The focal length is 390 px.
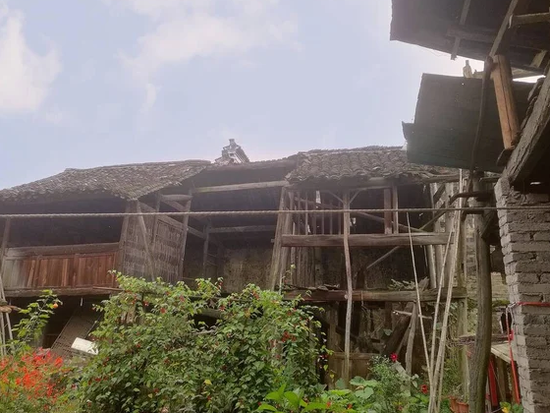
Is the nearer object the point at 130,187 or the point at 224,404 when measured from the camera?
the point at 224,404

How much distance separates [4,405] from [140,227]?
571 centimetres

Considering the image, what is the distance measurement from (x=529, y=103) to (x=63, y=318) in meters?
12.3

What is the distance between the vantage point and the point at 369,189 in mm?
9475

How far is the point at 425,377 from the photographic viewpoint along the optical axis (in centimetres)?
882

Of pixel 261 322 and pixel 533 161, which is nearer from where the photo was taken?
pixel 533 161

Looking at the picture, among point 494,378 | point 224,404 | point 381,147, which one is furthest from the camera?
point 381,147

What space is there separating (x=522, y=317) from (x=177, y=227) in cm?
944

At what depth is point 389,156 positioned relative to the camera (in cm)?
1099

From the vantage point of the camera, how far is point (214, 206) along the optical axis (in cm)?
1286

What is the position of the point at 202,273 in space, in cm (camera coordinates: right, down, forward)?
(-233, 217, 1270)

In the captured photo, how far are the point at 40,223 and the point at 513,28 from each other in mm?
12511

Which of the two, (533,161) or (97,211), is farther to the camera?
(97,211)

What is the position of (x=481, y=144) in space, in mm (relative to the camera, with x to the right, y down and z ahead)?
(2213, -668, 4259)

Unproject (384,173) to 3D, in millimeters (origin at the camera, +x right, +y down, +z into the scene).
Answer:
(2415, -726, 8751)

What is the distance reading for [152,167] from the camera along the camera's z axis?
1337 centimetres

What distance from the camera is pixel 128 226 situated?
9.74 metres

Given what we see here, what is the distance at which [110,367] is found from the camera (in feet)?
15.1

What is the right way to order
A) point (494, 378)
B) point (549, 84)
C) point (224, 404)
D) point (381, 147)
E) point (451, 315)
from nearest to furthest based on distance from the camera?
1. point (549, 84)
2. point (224, 404)
3. point (494, 378)
4. point (451, 315)
5. point (381, 147)

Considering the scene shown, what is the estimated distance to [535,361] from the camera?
10.6ft

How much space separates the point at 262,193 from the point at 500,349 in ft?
23.7

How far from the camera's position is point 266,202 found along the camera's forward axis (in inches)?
486

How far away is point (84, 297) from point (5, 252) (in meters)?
2.38
